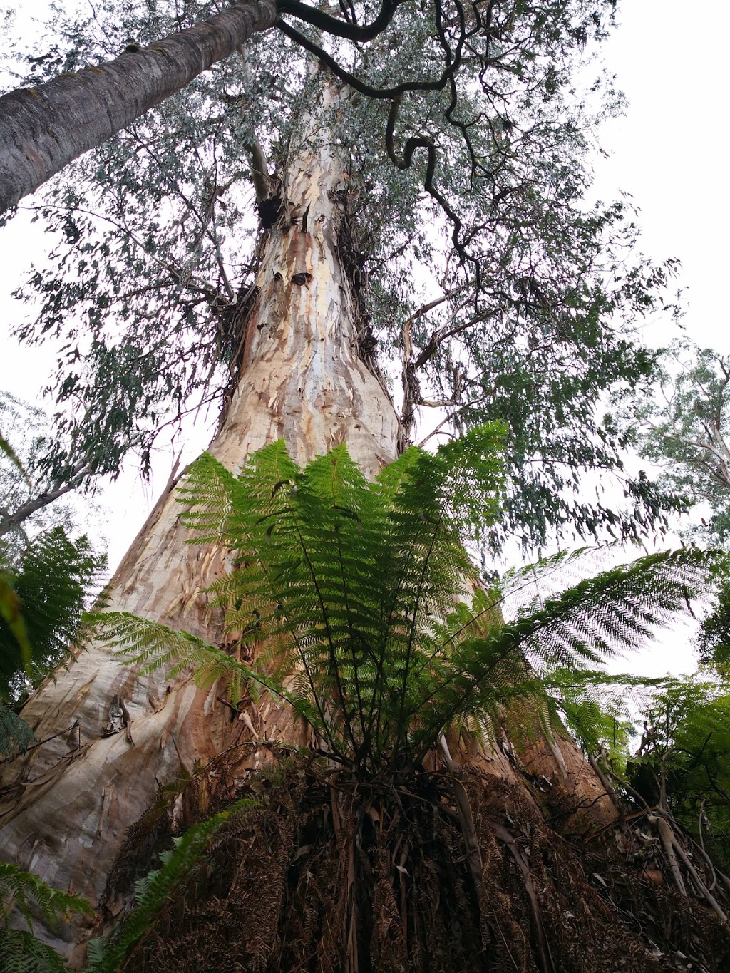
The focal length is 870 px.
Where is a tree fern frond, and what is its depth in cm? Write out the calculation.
Position in the image: (175, 651)
Endpoints: (88, 621), (291, 698)
Span in the image = sqrt((291 - 88)**2 + (698 - 621)**2) = 217 px
Physical span ~ 85.0 cm
Depth = focal length * physical span / span in the image = 870 * 85.0 / 217 = 340.8 cm
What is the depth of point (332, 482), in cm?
345.8
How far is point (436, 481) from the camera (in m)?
3.288
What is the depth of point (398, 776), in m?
3.153
